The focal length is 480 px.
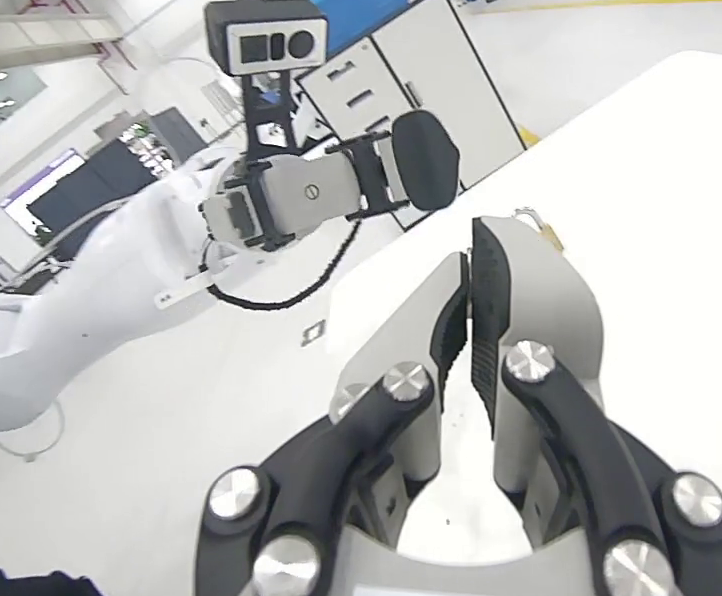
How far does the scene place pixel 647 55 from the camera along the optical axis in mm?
2256

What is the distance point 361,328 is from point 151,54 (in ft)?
22.295

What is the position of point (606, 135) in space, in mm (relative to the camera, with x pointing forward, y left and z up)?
(517, -298, 197)

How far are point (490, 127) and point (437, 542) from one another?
209.8cm

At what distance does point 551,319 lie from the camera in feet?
0.286

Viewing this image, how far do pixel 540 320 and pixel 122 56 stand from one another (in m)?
7.331

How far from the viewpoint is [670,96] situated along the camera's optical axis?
476 mm

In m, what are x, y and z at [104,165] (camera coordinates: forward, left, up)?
(5.035, 2.554, 1.337)

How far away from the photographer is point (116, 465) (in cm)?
276.4

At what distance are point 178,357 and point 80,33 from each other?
16.419 feet

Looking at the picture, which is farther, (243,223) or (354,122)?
(354,122)

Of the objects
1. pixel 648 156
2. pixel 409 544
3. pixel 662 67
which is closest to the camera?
pixel 409 544

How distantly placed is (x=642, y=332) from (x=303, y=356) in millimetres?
2043

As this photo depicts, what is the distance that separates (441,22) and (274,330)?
5.804 ft

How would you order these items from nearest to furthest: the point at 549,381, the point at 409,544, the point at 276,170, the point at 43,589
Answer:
1. the point at 549,381
2. the point at 276,170
3. the point at 409,544
4. the point at 43,589

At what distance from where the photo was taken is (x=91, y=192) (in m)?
5.079

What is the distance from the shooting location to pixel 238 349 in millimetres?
2850

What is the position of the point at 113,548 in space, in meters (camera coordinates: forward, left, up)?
(2.177, 1.017, -1.036)

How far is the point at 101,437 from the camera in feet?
10.477

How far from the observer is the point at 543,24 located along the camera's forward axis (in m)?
3.961

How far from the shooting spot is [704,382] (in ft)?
0.836

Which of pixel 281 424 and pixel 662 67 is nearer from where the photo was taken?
pixel 662 67
